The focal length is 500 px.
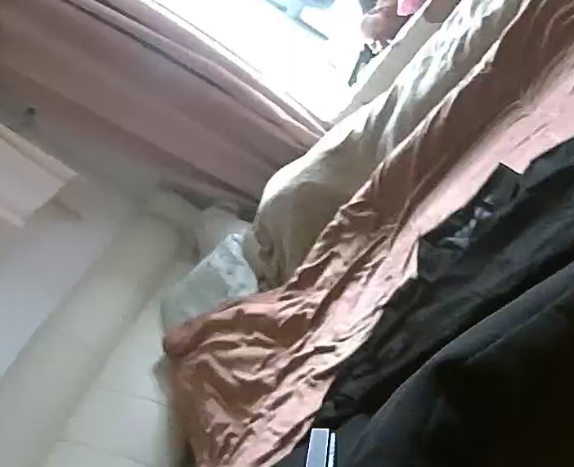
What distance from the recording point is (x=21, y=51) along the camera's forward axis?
6.318 feet

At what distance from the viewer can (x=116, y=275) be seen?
1.869m

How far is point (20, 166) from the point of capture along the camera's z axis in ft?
5.736

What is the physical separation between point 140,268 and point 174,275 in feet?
0.454

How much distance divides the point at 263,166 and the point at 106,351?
3.099 feet

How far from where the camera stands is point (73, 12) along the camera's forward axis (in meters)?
1.817

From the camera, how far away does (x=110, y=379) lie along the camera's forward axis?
1.529m

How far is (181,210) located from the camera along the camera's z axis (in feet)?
7.147

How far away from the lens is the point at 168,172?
216.5 cm

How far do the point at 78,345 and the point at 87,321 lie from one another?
10.9 cm

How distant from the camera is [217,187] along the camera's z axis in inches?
85.06

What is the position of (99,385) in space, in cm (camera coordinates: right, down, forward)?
(-60.8, 46.2, 150.2)

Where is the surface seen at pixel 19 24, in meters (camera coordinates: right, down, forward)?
(-1.157, -0.931, 1.858)

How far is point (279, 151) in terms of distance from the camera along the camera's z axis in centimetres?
201.3

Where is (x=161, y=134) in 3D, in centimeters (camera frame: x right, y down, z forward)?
(-52.5, -42.1, 207.3)

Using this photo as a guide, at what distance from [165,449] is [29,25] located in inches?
69.46
